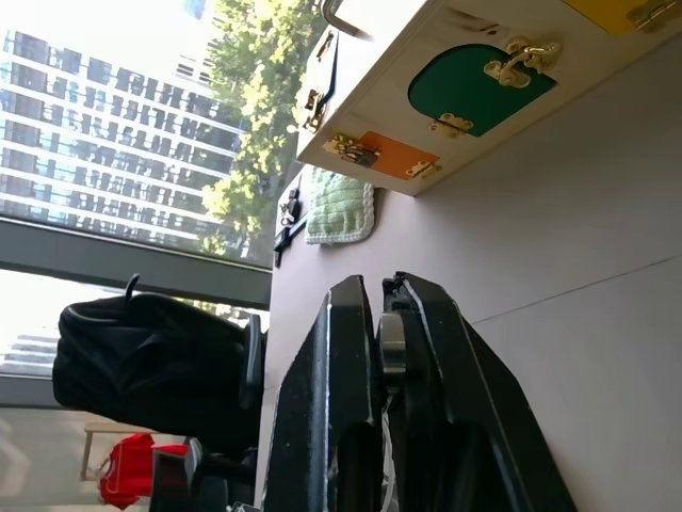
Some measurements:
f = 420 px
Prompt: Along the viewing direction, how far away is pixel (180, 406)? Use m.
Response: 0.954 m

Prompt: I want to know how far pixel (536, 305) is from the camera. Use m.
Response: 0.276 m

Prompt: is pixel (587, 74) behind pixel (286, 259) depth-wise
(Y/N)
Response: N

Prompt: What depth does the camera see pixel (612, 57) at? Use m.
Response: 0.239 m

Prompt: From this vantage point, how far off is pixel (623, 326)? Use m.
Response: 0.226 m

